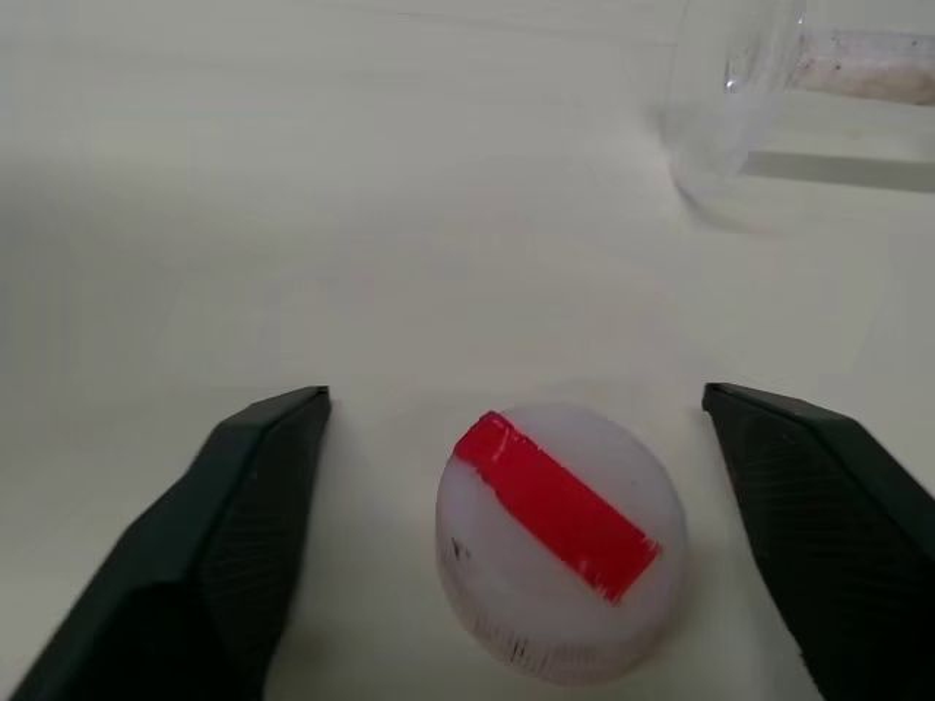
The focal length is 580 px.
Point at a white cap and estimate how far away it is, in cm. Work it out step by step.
Pixel: (561, 541)
Endpoints: (437, 544), (685, 544)
Size in the image = 685 − 437 = 248 px
Real size ≈ 3.4 cm
Depth = focal length × real size / size in the image = 580 × 3.4 / 248 = 8.0 cm
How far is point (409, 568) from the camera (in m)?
0.092
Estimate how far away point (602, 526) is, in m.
0.079
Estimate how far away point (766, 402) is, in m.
0.081
